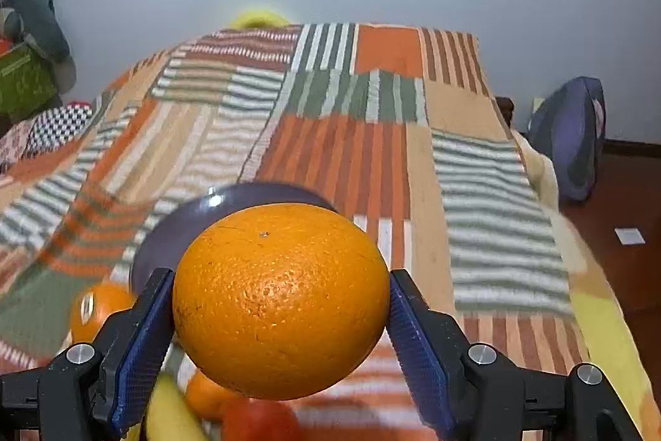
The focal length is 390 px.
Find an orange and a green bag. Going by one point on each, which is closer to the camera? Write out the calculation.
Orange: pixel (280, 291), depth ≈ 9.2 cm
Green bag: pixel (9, 88), depth ≈ 128.8 cm
Compare the depths: 9.2 < 128.8
Closer to the camera: orange
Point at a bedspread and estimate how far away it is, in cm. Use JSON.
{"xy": [385, 120], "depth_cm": 50.4}
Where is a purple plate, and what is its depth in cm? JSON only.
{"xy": [167, 240], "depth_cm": 36.6}
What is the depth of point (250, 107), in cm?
55.6
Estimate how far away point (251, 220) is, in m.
0.111
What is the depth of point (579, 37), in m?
1.107
